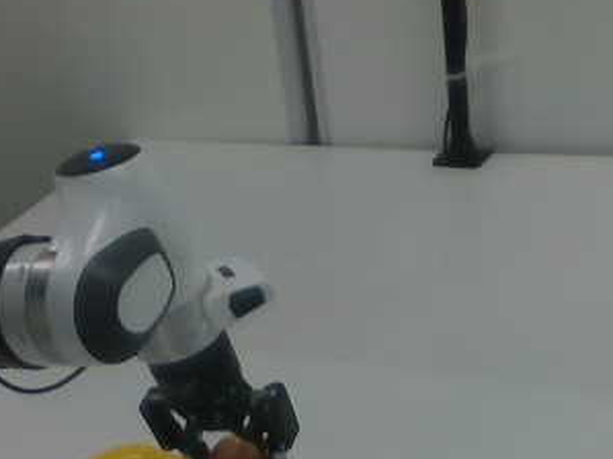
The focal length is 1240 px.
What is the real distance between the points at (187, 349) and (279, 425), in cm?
11.6
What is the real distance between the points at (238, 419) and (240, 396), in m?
0.027
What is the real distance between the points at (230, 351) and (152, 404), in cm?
10.4
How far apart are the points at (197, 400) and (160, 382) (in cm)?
3.5
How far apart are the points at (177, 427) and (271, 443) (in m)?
0.104
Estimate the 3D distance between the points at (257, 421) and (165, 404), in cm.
8.7
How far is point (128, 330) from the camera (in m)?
0.922
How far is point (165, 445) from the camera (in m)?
1.161
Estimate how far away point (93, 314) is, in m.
0.902
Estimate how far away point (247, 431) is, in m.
1.105
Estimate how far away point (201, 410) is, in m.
1.111
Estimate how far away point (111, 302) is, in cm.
90.5
